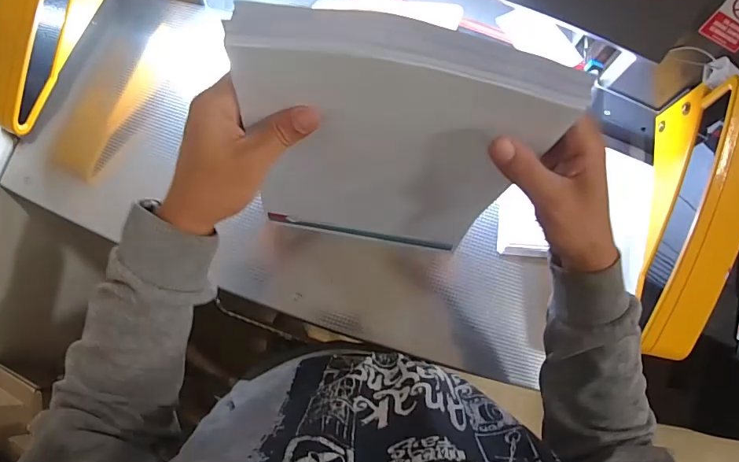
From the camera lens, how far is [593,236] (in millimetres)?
302

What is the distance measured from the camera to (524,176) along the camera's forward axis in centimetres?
28.4

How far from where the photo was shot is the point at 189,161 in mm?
304

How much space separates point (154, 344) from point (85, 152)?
408 millimetres

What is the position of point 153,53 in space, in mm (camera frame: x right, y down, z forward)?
(-319, -261, 633)

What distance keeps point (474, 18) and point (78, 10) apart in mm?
513

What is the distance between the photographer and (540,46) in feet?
1.950

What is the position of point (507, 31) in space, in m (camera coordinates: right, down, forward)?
(0.197, -0.262, 0.603)

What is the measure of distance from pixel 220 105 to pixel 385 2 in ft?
1.166

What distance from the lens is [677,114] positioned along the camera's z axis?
0.456 m

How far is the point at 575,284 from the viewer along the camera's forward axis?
0.329 metres

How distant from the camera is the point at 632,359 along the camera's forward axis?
33.2cm

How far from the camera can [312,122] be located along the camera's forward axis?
0.310 metres

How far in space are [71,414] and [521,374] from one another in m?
0.441

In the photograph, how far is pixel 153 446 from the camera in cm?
34.3

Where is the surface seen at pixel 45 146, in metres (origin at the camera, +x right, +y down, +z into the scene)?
(-0.453, -0.107, 0.562)
